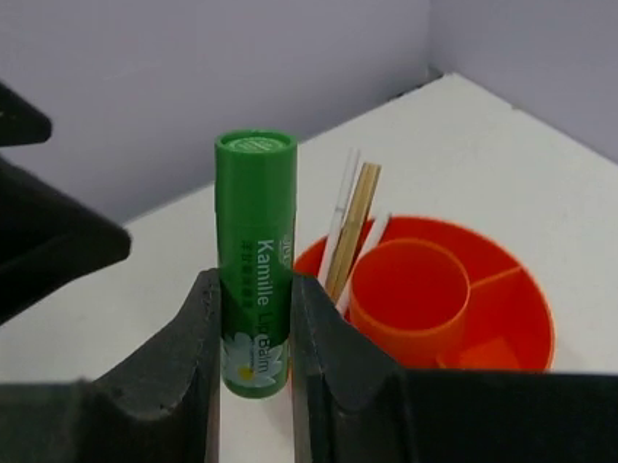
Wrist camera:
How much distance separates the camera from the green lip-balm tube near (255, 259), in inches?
5.1 inches
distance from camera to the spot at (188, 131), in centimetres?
56.0 centimetres
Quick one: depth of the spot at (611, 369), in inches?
15.6 inches
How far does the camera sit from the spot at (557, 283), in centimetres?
44.6 centimetres
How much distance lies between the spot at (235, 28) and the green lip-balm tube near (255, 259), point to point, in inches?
17.5 inches
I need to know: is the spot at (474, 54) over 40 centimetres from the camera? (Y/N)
Y
